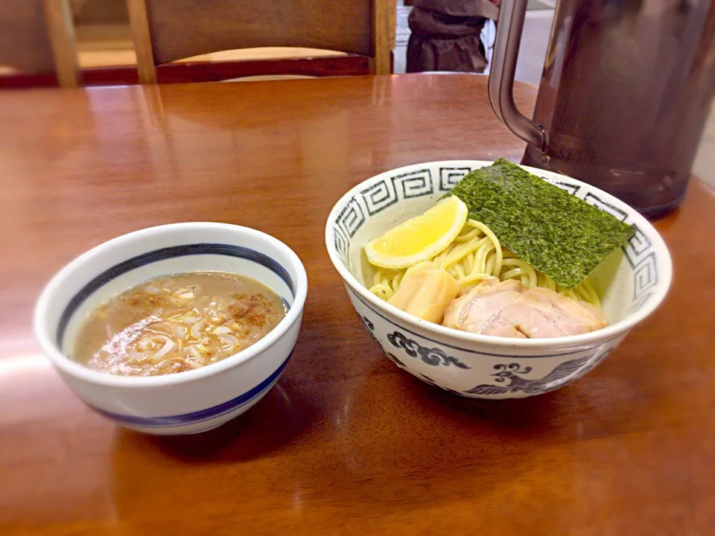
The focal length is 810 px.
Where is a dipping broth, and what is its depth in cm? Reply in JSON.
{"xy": [177, 324], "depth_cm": 43.0}
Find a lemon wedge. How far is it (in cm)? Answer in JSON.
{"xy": [419, 236], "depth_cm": 49.9}
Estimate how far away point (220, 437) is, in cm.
41.9
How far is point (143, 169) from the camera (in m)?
0.689
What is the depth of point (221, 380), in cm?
37.5
